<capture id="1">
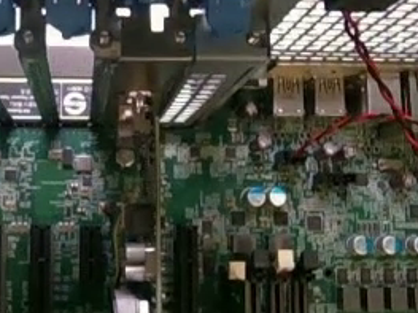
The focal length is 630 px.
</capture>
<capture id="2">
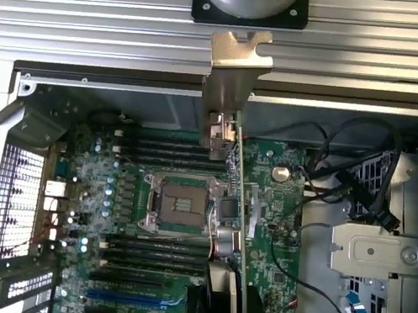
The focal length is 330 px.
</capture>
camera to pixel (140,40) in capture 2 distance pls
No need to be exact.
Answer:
468 millimeters
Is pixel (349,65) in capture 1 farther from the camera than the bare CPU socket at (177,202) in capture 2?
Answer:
no
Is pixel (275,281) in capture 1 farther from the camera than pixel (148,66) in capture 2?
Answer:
no
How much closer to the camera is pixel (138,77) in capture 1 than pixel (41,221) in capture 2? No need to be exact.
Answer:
192 millimeters
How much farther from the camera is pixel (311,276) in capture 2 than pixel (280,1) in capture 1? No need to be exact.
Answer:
214 millimeters
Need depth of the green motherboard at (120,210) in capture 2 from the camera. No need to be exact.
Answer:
397 millimeters
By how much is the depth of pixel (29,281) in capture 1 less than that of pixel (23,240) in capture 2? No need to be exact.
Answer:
88 millimeters
